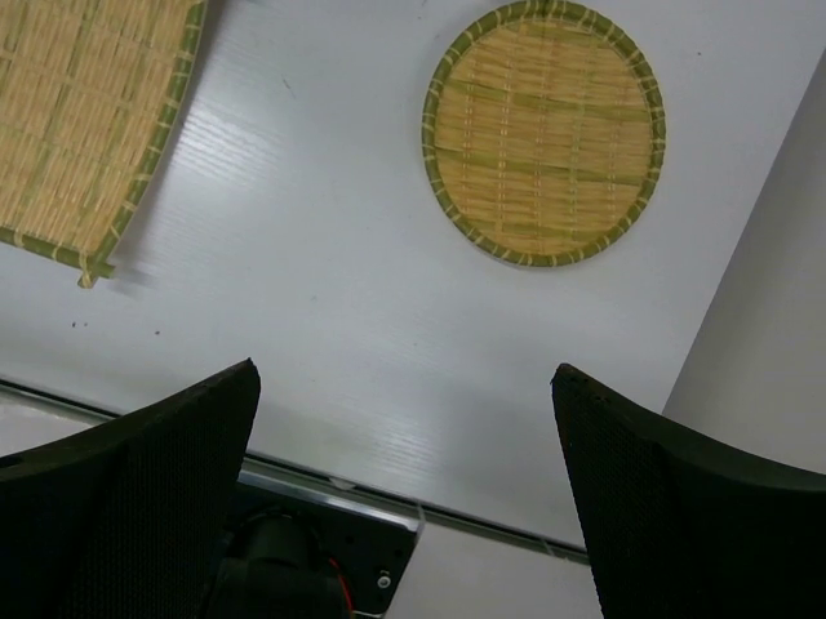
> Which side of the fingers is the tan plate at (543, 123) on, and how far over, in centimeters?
right: 8.8
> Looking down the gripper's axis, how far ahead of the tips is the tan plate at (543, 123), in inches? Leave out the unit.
9.7
